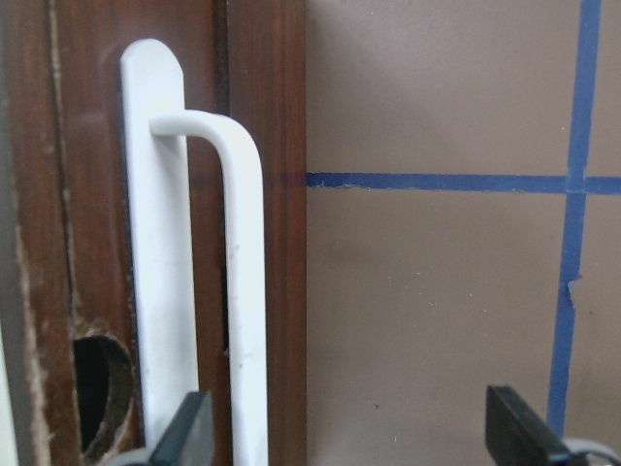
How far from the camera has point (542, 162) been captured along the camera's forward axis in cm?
25.2

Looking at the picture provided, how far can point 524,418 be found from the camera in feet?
0.400

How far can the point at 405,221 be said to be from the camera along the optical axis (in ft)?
0.918

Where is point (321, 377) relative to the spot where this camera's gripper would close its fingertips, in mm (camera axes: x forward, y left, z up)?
(153, 7, -42)

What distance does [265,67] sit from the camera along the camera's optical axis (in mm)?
223

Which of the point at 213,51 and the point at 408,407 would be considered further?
the point at 408,407

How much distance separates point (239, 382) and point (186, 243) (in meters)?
0.050

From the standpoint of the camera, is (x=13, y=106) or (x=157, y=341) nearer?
(x=13, y=106)

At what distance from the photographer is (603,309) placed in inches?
9.95

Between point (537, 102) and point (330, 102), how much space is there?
0.391ft

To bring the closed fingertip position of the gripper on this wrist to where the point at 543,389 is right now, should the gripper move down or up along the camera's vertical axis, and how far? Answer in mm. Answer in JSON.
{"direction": "down", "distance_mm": 36}

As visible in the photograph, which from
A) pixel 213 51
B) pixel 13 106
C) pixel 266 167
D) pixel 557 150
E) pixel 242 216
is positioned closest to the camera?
pixel 13 106

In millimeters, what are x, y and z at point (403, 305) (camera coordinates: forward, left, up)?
(288, -56, -48)

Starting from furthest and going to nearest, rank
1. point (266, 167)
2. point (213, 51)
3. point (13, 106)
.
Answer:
point (266, 167) > point (213, 51) > point (13, 106)

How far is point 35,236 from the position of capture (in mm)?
106

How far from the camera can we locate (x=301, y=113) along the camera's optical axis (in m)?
0.278

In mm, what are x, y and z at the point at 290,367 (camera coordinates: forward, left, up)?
(278, 16, -85)

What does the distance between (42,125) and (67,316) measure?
4.8cm

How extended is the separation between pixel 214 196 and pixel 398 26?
0.166 m

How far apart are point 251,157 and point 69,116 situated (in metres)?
0.049

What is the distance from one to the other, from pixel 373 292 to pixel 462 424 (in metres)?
0.101

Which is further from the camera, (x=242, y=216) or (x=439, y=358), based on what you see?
(x=439, y=358)

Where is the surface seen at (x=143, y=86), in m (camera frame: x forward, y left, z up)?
(0.134, 0.052, 0.043)

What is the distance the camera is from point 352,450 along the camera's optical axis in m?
0.312

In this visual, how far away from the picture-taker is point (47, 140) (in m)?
0.108

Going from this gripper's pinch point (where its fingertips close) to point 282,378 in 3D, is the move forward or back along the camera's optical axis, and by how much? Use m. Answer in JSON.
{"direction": "forward", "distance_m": 0.103}

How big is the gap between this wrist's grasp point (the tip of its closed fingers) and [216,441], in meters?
0.060
